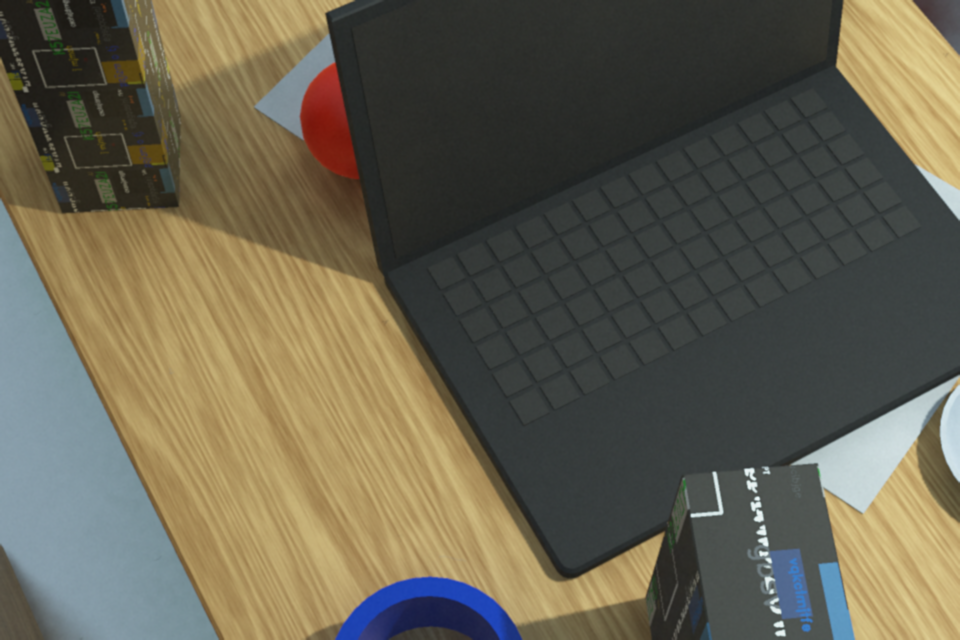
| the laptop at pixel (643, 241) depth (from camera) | 0.950m. |
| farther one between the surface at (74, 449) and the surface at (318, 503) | The surface at (74, 449). |
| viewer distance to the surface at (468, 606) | 0.810m. |
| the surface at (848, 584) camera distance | 0.867m. |
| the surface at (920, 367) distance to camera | 0.915m. |
